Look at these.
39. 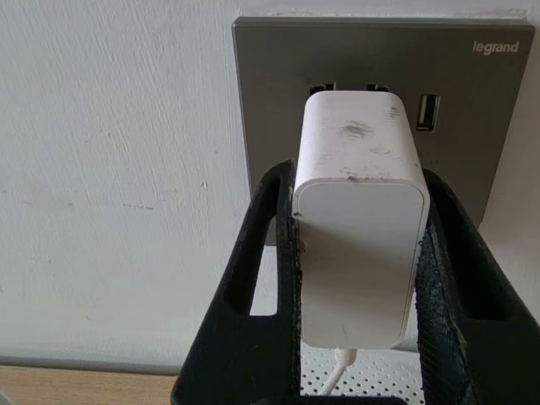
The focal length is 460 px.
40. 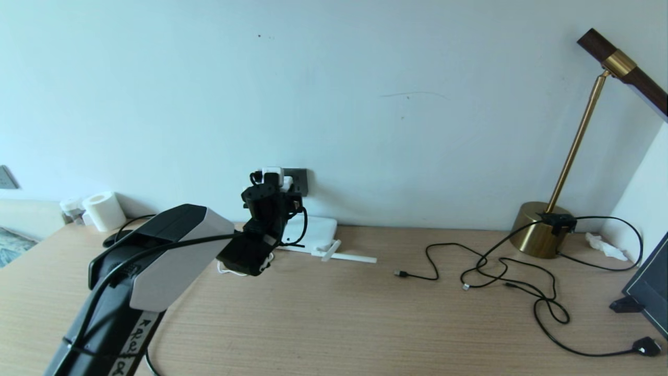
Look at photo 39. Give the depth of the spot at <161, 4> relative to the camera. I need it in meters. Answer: 0.137 m
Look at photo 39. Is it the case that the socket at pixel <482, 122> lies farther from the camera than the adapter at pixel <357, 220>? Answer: Yep
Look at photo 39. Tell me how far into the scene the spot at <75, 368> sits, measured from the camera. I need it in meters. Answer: 0.267 m
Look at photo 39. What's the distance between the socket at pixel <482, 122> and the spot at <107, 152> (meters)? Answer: 0.130 m
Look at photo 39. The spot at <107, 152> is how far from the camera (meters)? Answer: 0.174 m
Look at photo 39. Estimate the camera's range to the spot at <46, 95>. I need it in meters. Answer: 0.163 m
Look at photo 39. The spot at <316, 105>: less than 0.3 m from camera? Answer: Yep
